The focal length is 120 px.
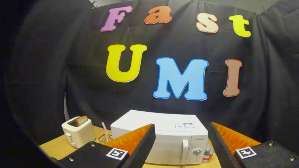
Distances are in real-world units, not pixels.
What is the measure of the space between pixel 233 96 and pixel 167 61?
52.8 cm

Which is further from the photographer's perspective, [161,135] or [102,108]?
[102,108]

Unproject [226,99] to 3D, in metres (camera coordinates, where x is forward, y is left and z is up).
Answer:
(0.657, -0.501, -0.125)

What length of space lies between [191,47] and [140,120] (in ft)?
2.001

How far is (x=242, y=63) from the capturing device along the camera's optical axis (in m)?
0.623

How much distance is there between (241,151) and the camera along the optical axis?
5.5 centimetres

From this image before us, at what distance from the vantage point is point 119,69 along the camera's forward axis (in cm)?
81.5

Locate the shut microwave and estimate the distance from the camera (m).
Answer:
(164, 138), 0.401 m

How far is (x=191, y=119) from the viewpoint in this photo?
0.551 meters

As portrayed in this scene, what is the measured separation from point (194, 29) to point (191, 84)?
0.476m

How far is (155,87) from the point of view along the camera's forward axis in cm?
75.6

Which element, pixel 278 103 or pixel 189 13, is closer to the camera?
pixel 278 103

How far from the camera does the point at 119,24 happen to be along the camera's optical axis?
0.877 metres

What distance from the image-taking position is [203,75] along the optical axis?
67.7 centimetres

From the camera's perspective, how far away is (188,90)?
0.698m

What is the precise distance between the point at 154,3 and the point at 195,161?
4.426 feet

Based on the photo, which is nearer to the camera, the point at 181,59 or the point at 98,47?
the point at 181,59

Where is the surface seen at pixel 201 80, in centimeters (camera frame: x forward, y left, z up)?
(68.0, -32.0, 2.4)
